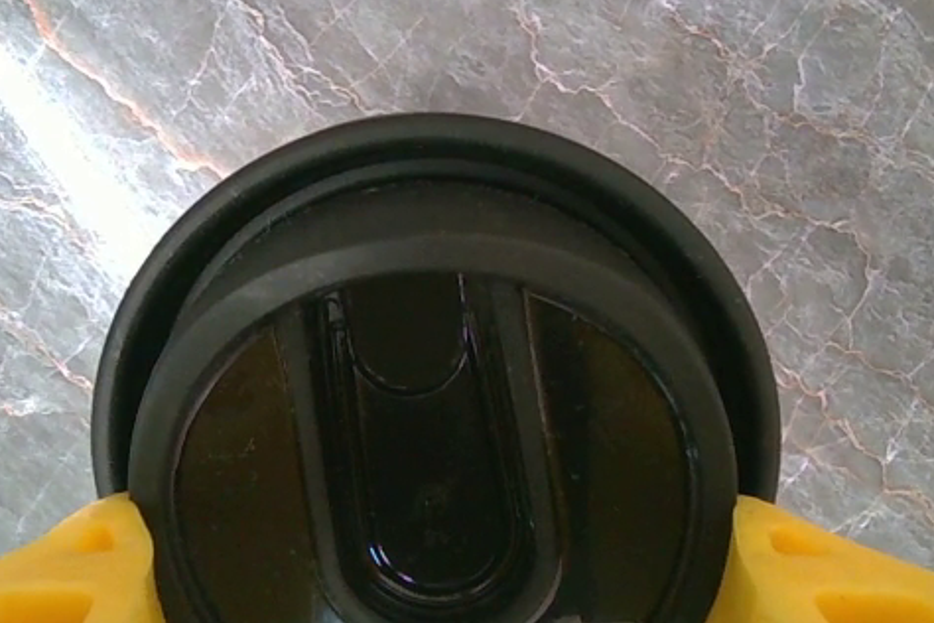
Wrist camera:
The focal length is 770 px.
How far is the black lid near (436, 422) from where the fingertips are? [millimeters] 15 mm
